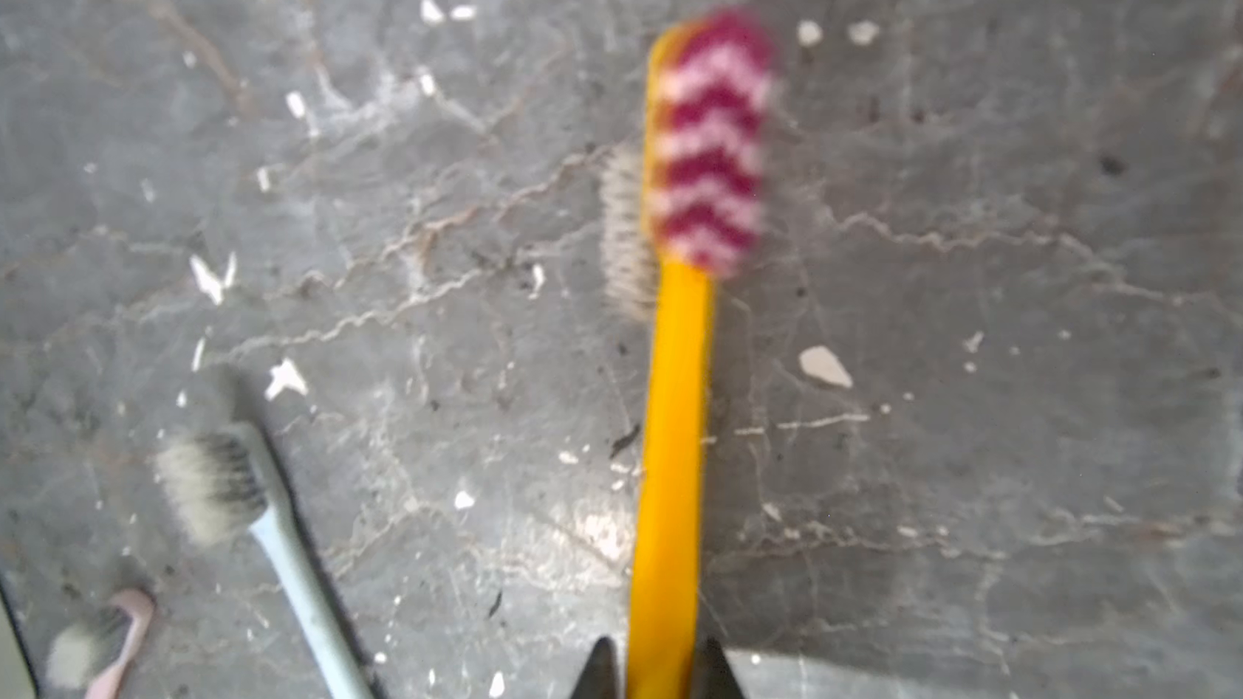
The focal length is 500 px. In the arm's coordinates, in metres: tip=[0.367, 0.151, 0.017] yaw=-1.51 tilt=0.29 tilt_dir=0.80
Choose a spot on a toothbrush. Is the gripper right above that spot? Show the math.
Toothbrush: at (224, 484)
Where the gripper would land: (666, 660)
Gap right in the picture ≈ -0.097 m
Gap up in the picture ≈ 0.025 m
Picture right, in the arm's axes = (cos(yaw), sin(yaw)) = (cos(-1.51), sin(-1.51)) = (0.061, -0.998)
Picture up, in the arm's axes = (-sin(yaw), cos(yaw)) = (0.998, 0.061)
Move = gap right × picture right + gap up × picture up = -0.097 × (0.061, -0.998) + 0.025 × (0.998, 0.061) = (0.019, 0.098) m
Target = tip + move = (0.367, 0.151) + (0.019, 0.098) = (0.386, 0.249) m
Length of the move = √(0.019² + 0.098²) = 0.100 m
Lined up (within 0.02 m)? 0.100 ≥ 0.02, so no
